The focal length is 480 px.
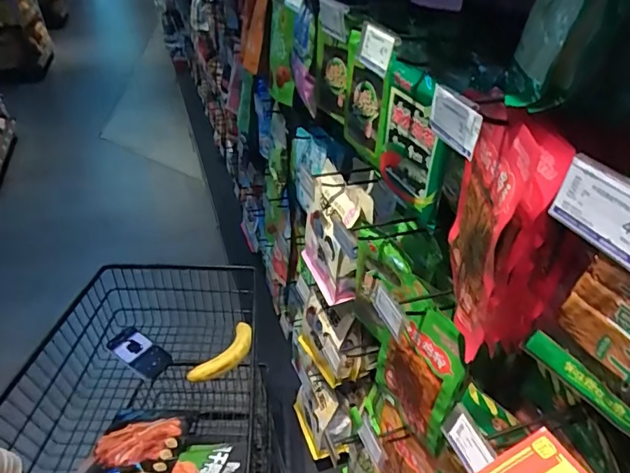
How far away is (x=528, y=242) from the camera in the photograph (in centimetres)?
44.6

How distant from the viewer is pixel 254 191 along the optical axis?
2146 millimetres

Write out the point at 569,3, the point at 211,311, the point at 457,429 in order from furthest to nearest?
the point at 211,311, the point at 457,429, the point at 569,3

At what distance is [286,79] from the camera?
109.0 cm

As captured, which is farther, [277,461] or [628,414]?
[277,461]

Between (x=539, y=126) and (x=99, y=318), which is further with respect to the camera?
(x=99, y=318)

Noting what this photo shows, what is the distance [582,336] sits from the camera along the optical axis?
0.452m

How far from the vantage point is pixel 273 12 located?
113.1 cm

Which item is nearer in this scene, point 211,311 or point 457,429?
point 457,429

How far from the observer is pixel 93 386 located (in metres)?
1.034

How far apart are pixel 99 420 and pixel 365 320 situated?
23.14 inches

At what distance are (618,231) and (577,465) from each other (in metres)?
0.137

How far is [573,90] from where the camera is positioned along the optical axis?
15.92 inches

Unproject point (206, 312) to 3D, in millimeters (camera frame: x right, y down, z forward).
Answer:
(-268, 187, 1169)

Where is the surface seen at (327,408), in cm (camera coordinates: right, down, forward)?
(3.6, 47.6, 131.1)

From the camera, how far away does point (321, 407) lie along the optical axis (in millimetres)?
1331

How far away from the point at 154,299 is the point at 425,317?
715 mm

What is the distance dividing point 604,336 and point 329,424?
101.1cm

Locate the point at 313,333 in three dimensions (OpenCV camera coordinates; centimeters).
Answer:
(-0.5, 25.6, 125.8)

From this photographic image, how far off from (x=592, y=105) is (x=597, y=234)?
7.68 inches

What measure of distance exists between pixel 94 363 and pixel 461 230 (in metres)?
0.885

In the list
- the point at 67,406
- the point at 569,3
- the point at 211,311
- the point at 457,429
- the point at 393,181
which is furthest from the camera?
the point at 211,311

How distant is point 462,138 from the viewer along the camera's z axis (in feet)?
1.358
